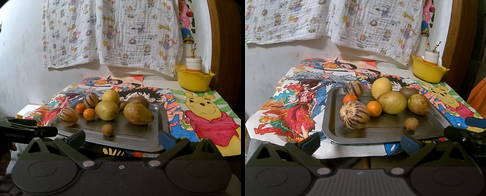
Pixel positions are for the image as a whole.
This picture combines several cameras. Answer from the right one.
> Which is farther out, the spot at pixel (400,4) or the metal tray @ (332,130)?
spot at pixel (400,4)
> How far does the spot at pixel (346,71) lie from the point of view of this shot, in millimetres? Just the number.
513
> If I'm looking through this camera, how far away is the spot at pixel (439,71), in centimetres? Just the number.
52.9
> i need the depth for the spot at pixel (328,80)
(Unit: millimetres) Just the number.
393
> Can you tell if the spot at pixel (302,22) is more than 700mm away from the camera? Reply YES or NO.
NO
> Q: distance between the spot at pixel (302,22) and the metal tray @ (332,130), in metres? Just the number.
0.528
